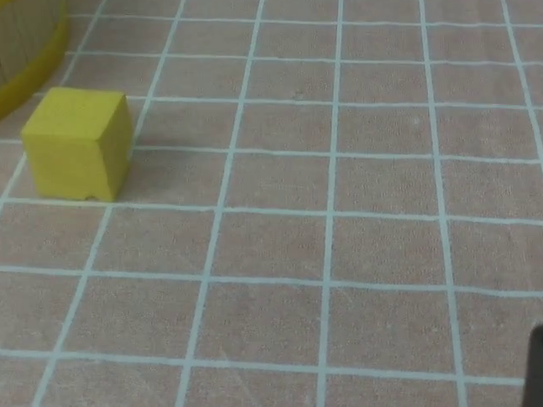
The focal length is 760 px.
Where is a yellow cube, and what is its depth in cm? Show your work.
Position in the image: (77, 144)
Opposite edges: (73, 200), (80, 89)
Apparent span = sqrt((80 - 73)^2 + (200 - 89)^2) = 111 px
Actual span: about 4.9 cm
Depth = focal length * actual span / apparent span = 760 * 4.9 / 111 = 33.5 cm
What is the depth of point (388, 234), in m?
0.315
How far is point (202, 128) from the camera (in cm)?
37.3
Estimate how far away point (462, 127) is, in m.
0.364
